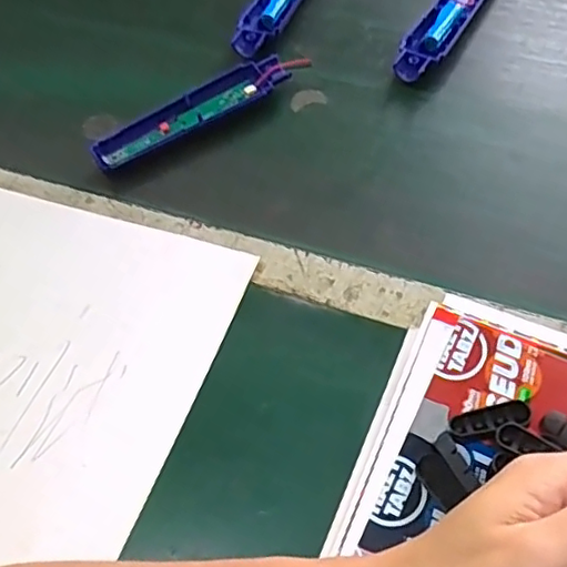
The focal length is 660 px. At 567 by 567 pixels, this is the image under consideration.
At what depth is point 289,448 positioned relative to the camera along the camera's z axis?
40.1 cm

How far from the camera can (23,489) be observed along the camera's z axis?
404mm

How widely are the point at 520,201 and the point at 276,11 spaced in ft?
0.933

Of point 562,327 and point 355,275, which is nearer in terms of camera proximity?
point 562,327

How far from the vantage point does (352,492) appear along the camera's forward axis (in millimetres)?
373

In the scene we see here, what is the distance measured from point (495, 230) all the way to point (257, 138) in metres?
0.202

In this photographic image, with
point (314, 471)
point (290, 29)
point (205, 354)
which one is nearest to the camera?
point (314, 471)

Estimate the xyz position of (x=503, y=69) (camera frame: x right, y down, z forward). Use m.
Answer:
(0.185, -0.180, 0.560)

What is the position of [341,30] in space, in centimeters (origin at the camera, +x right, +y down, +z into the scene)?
(5.3, -22.8, 61.3)

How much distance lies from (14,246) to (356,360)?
26.5cm

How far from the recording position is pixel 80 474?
405mm

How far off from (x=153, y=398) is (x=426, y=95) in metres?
0.329

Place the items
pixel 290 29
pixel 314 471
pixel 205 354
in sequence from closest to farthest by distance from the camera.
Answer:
pixel 314 471, pixel 205 354, pixel 290 29

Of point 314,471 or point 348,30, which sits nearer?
point 314,471

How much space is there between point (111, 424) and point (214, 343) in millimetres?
83

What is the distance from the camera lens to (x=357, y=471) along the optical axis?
0.382 m

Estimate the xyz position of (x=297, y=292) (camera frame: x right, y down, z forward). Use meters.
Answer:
(0.010, 0.006, 0.458)

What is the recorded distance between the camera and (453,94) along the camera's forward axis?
21.61 inches

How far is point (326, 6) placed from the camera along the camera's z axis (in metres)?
0.639

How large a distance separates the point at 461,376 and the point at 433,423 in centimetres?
3.5

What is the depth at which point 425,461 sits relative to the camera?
0.363 metres

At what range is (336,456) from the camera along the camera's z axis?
15.42 inches

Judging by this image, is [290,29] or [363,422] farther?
[290,29]
